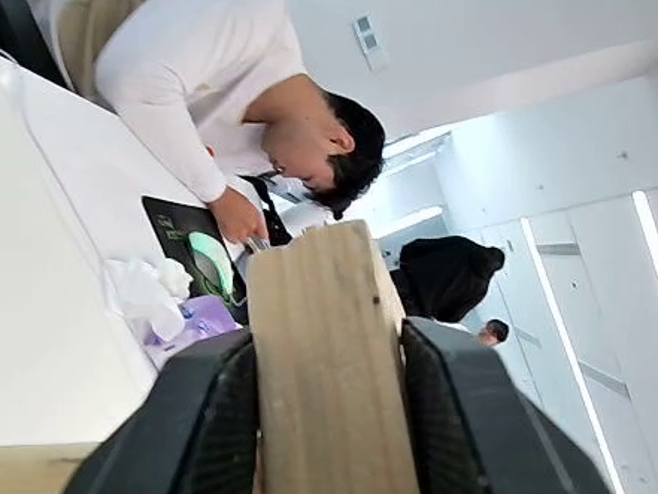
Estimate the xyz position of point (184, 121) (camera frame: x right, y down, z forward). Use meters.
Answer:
(-0.235, -0.200, 0.769)

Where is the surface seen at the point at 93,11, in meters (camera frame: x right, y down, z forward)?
(-0.390, -0.385, 0.807)

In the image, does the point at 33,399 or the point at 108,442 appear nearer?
the point at 108,442

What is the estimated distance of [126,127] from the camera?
661 millimetres

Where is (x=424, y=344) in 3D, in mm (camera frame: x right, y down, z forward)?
(17, 17, 77)

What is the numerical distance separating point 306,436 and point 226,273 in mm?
656

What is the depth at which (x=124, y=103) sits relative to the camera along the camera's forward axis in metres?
0.711

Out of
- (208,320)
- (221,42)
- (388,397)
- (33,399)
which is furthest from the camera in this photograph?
(221,42)

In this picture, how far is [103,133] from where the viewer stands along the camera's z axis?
0.570m

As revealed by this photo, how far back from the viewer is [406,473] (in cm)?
7.4

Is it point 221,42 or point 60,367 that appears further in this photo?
point 221,42

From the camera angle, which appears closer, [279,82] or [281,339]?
[281,339]

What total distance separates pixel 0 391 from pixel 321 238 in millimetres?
289

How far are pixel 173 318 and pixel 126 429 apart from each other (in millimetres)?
442

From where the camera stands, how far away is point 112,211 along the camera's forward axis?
0.504 m

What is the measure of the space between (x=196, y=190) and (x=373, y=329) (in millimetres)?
768

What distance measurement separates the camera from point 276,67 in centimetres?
91.6

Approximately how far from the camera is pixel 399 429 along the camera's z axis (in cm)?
7.7

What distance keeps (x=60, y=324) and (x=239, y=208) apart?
1.800 feet

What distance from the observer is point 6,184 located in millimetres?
369

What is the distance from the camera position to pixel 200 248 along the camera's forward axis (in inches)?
27.22

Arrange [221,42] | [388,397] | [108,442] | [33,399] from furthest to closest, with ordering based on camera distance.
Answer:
[221,42] → [33,399] → [388,397] → [108,442]

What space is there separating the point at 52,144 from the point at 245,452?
471mm
